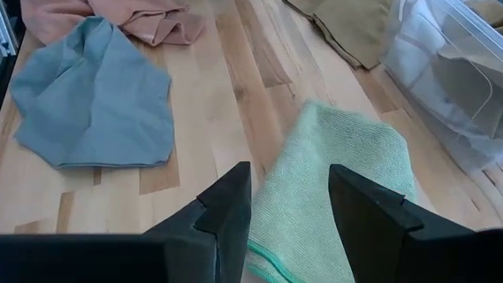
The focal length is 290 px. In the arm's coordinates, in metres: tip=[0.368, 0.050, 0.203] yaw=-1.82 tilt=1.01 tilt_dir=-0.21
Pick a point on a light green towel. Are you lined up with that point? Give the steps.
Light green towel: pixel (296, 252)
Where the gripper would land if lowered vertically: (286, 262)
Gap right in the image ≈ 0.009 m
Gap up in the image ≈ 0.009 m
Image right, in the arm's axes = (cos(yaw), sin(yaw)) = (cos(-1.82), sin(-1.82)) = (-0.247, -0.969)
Image up, in the arm's axes = (-sin(yaw), cos(yaw)) = (0.969, -0.247)
Move = gap right × image right + gap up × image up = 0.009 × (-0.247, -0.969) + 0.009 × (0.969, -0.247) = (0.006, -0.011) m
Target = tip + move = (0.368, 0.050) + (0.006, -0.011) = (0.374, 0.039) m
Distance to move = √(0.006² + (-0.011)²) = 0.013 m
Lined up (within 0.02 m)? 0.013 < 0.02, so yes
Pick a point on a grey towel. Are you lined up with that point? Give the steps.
Grey towel: pixel (89, 87)
Where the gripper would land if lowered vertically: (286, 262)
Gap right in the image ≈ -0.245 m
Gap up in the image ≈ 0.207 m
Image right, in the arm's axes = (cos(yaw), sin(yaw)) = (cos(-1.82), sin(-1.82)) = (-0.247, -0.969)
Image up, in the arm's axes = (-sin(yaw), cos(yaw)) = (0.969, -0.247)
Move = gap right × image right + gap up × image up = -0.245 × (-0.247, -0.969) + 0.207 × (0.969, -0.247) = (0.261, 0.186) m
Target = tip + move = (0.368, 0.050) + (0.261, 0.186) = (0.629, 0.236) m
Distance to move = √(0.261² + 0.186²) = 0.320 m
Lined up (within 0.02 m)? 0.320 ≥ 0.02, so no
